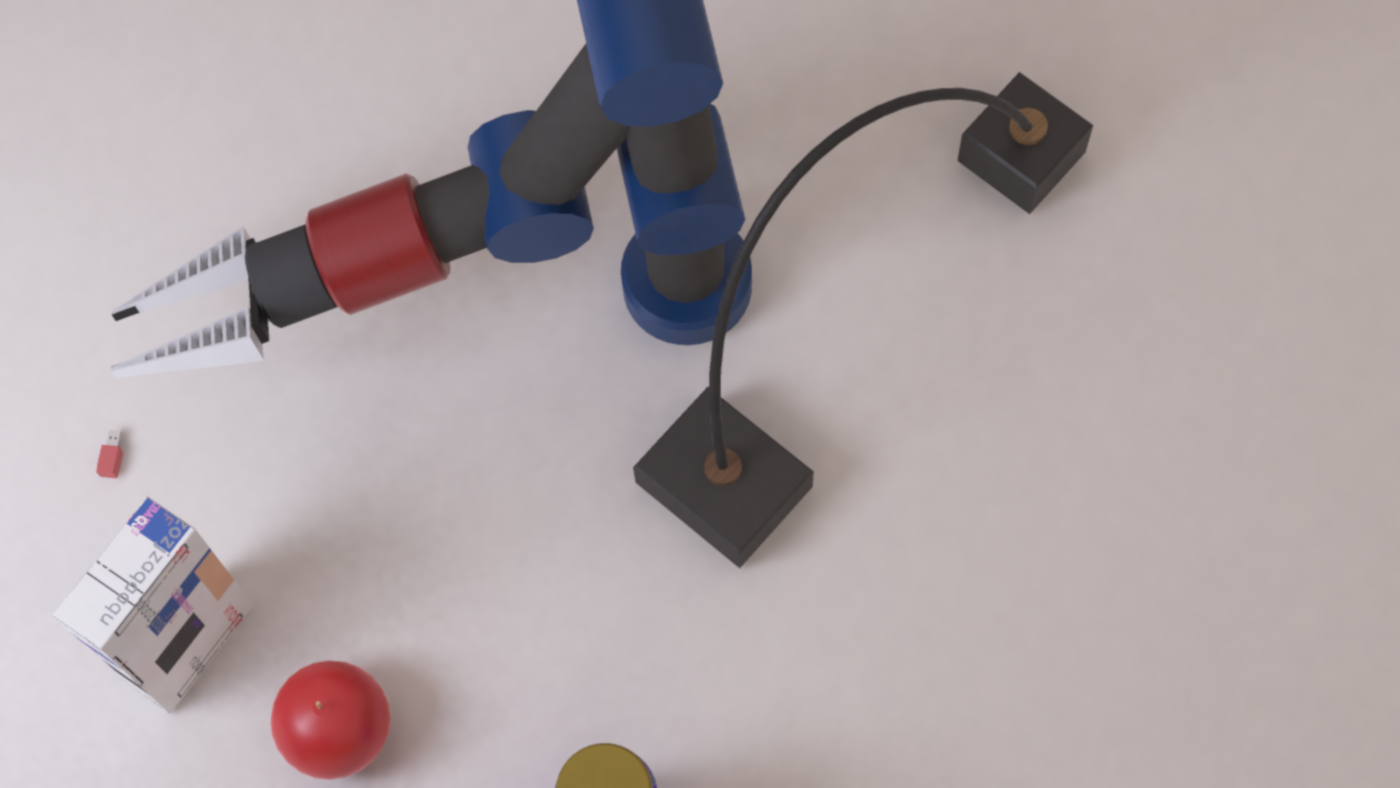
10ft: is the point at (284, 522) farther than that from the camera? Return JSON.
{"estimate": false}
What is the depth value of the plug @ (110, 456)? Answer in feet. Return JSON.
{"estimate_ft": 5.2}
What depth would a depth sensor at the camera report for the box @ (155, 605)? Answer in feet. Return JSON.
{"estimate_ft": 4.6}
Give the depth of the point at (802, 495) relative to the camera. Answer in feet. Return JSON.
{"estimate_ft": 5.1}
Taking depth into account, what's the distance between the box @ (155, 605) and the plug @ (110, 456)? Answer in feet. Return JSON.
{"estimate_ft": 0.7}
